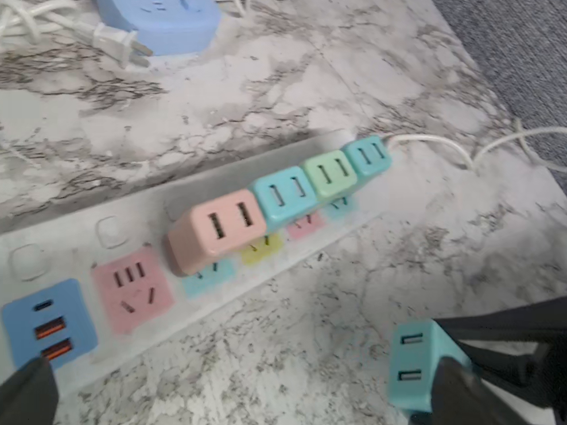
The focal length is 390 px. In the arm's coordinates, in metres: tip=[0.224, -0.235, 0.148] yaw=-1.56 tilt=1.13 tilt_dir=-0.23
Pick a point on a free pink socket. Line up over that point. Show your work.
Free pink socket: pixel (129, 281)
Going straight down, the gripper lands at: (117, 409)
Gap right in the image ≈ -0.009 m (measured parallel to the ground, though from here the point appears right of the landing spot)
Gap up in the image ≈ 0.051 m
Image right, in the arm's axes = (cos(yaw), sin(yaw)) = (cos(-1.56), sin(-1.56)) = (0.011, -1.000)
Image up, in the arm's axes = (-sin(yaw), cos(yaw)) = (1.000, 0.011)
Move = gap right * image right + gap up * image up = -0.009 * (0.011, -1.000) + 0.051 * (1.000, 0.011) = (0.051, 0.010) m
Target = tip + move = (0.224, -0.235) + (0.051, 0.010) = (0.275, -0.225) m
Distance to move = sqrt(0.051^2 + 0.010^2) = 0.052 m
Lined up before the move (within 0.02 m)? 0.052 >= 0.02, so no
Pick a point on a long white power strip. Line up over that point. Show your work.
Long white power strip: pixel (72, 285)
Going straight down, the gripper lands at: (117, 409)
Gap right in the image ≈ -0.037 m
Gap up in the image ≈ 0.045 m
Image right, in the arm's axes = (cos(yaw), sin(yaw)) = (cos(-1.56), sin(-1.56)) = (0.011, -1.000)
Image up, in the arm's axes = (-sin(yaw), cos(yaw)) = (1.000, 0.011)
Move = gap right * image right + gap up * image up = -0.037 * (0.011, -1.000) + 0.045 * (1.000, 0.011) = (0.045, 0.037) m
Target = tip + move = (0.224, -0.235) + (0.045, 0.037) = (0.269, -0.198) m
Distance to move = sqrt(0.045^2 + 0.037^2) = 0.058 m
Lined up before the move (within 0.02 m)? 0.058 >= 0.02, so no
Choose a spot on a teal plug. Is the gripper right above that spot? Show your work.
Teal plug: pixel (424, 343)
Going straight down, the gripper lands at: (117, 409)
Gap right in the image ≈ 0.113 m
Gap up in the image ≈ 0.022 m
Image right, in the arm's axes = (cos(yaw), sin(yaw)) = (cos(-1.56), sin(-1.56)) = (0.011, -1.000)
Image up, in the arm's axes = (-sin(yaw), cos(yaw)) = (1.000, 0.011)
Move = gap right * image right + gap up * image up = 0.113 * (0.011, -1.000) + 0.022 * (1.000, 0.011) = (0.023, -0.113) m
Target = tip + move = (0.224, -0.235) + (0.023, -0.113) = (0.247, -0.348) m
Distance to move = sqrt(0.023^2 + (-0.113)^2) = 0.115 m
Lined up (within 0.02 m)? 0.115 >= 0.02, so no
